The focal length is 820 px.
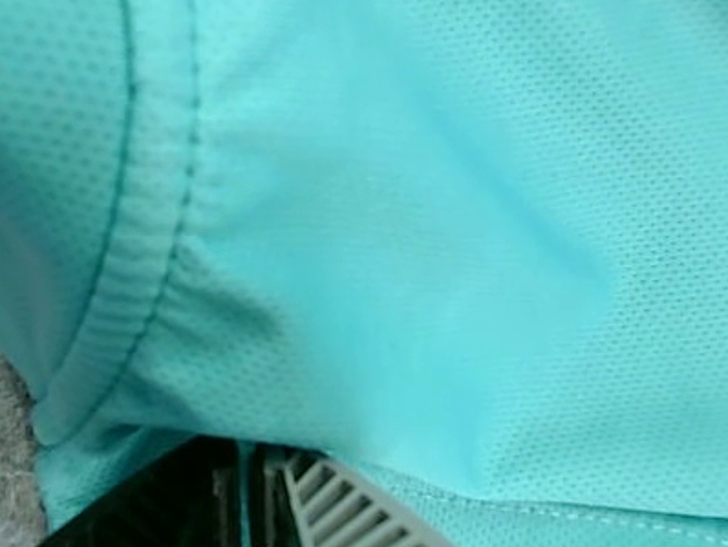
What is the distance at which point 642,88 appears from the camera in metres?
0.14

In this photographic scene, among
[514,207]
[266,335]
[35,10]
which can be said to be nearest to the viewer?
[35,10]

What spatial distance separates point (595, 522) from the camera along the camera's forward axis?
0.15 meters

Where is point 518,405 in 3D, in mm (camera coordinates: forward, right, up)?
(145, 27, -23)

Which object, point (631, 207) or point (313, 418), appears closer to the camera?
point (313, 418)

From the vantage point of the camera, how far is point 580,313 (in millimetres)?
145

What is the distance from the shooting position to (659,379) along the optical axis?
147mm

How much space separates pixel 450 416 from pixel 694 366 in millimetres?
43

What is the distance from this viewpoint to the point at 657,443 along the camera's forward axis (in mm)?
150

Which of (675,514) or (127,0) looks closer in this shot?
(127,0)

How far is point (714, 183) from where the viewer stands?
0.14 m

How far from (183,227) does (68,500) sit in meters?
0.06

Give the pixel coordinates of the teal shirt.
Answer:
(471,160)

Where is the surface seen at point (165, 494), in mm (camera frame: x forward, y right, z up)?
(107, -26, -30)

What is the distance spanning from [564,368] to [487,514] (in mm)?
30

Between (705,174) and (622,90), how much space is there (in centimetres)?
2.0

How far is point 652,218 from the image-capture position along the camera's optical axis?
143 mm

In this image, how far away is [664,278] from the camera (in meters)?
0.14
